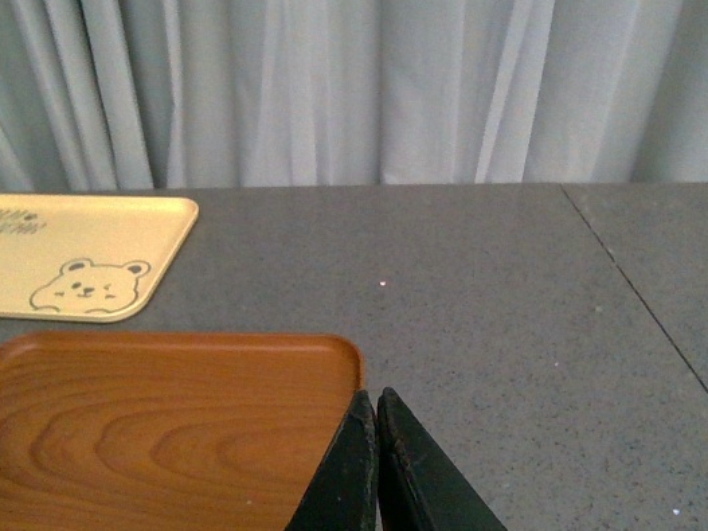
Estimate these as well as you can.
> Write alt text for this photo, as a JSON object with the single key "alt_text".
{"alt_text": "A brown wood-grain tray and a yellow board with a bear drawing on a speckled grey surface, with a pale curtain behind and dark gripper fingers in front."}
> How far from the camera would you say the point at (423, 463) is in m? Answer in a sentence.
I'd estimate 0.077 m.
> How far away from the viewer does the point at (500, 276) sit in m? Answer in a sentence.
It's 0.535 m away.
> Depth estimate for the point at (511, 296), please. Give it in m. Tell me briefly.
About 0.508 m from the camera.
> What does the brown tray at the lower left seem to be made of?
Wood, or a wood-grain lookalike
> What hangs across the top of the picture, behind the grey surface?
A pale grey curtain
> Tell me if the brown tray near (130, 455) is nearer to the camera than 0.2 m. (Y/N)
N
